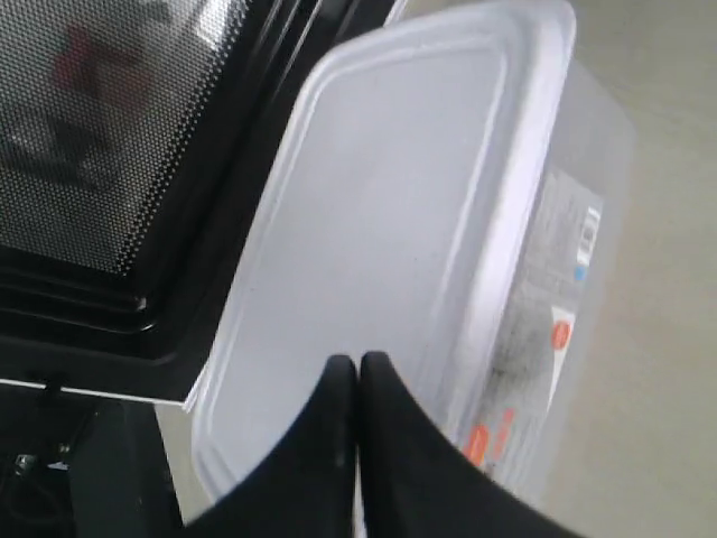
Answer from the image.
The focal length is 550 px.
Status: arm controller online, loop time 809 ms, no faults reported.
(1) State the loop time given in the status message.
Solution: The loop time is 809 ms.
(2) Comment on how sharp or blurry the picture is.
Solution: The picture is somewhat soft, with the print on the label too blurry to read.
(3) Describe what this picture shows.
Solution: A translucent plastic container with a pale lid and a label on its side sits on a light surface beside a black object with a perforated mesh panel, with dark gripper fingers at the bottom edge.
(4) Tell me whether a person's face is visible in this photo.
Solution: No, there is no person's face visible in the photo.
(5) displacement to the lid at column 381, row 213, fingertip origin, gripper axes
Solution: 0.4 in right; 0.8 in up; 2.7 in forward
